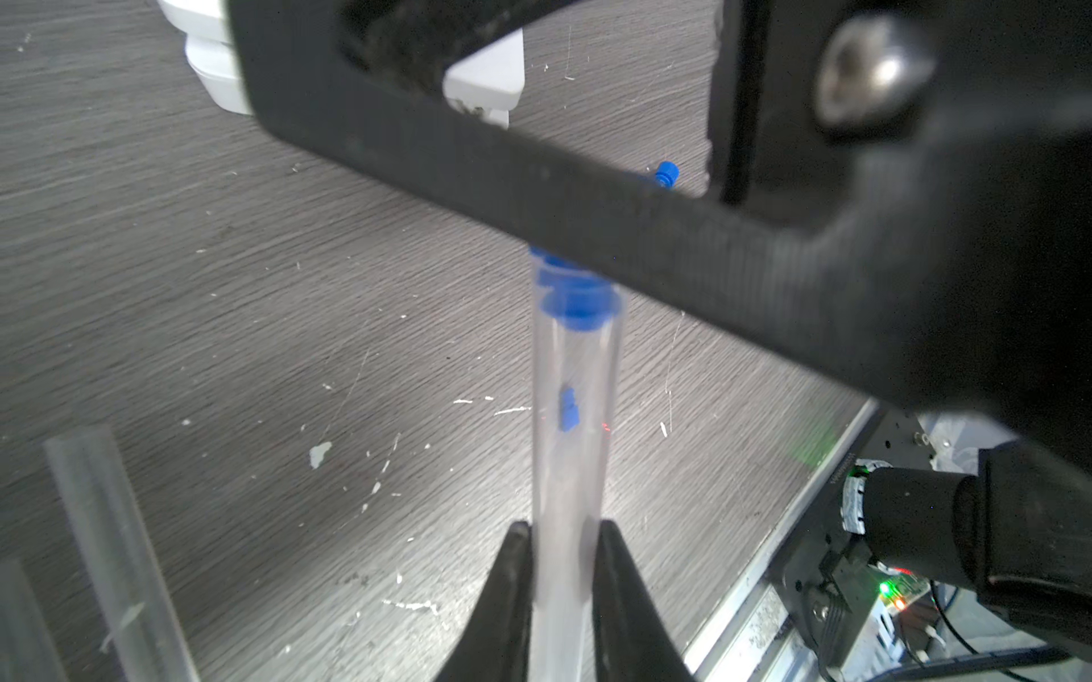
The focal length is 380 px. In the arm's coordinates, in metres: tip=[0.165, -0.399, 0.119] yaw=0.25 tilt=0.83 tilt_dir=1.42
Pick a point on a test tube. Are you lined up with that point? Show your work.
Test tube: pixel (108, 503)
Where the gripper would land if lowered straight down: (465, 497)
Offset right in the image ≈ -0.132 m
Offset up in the image ≈ 0.004 m
Image right, in the arm's axes = (cos(yaw), sin(yaw)) = (cos(0.25), sin(0.25)) = (0.969, 0.247)
Image up, in the arm's axes = (-sin(yaw), cos(yaw)) = (-0.247, 0.969)
Move = offset right × image right + offset up × image up = -0.132 × (0.969, 0.247) + 0.004 × (-0.247, 0.969) = (-0.129, -0.029) m
Goal = tip + move = (0.165, -0.399) + (-0.129, -0.029) = (0.036, -0.428) m
Distance to move = √((-0.129)² + (-0.029)²) = 0.132 m
Lined up (within 0.02 m)? 0.132 ≥ 0.02, so no
